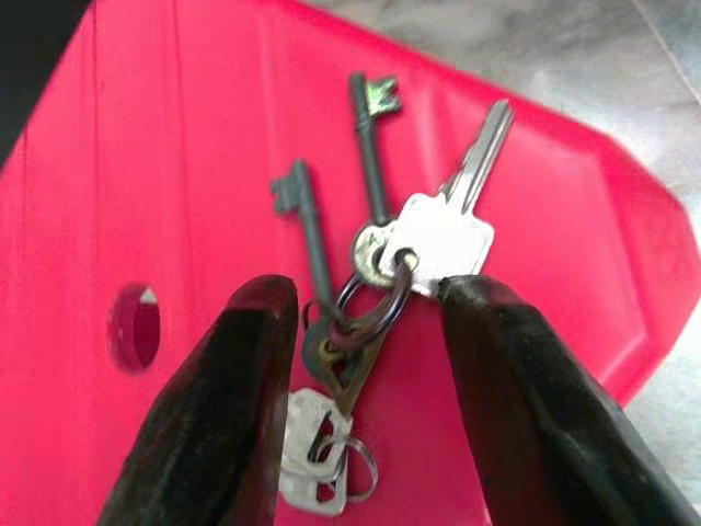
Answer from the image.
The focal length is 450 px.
1. So how far away from us is the surface at (x=585, y=308) in this picture?
A: 32.2 centimetres
B: 17.9 centimetres
C: 57.9 centimetres
D: 9.9 centimetres
D
2. Which one's nearer, the surface at (x=49, y=377) or the keys at (x=372, y=263)?
A: the keys at (x=372, y=263)
B: the surface at (x=49, y=377)
A
3. Looking at this photo, what's the depth of the surface at (x=632, y=52)?
A: 195.2 centimetres
B: 49.2 centimetres
C: 98.0 centimetres
B
4. Estimate the distance from the camera to the surface at (x=684, y=297).
A: 4.5 centimetres
B: 9.7 centimetres
B
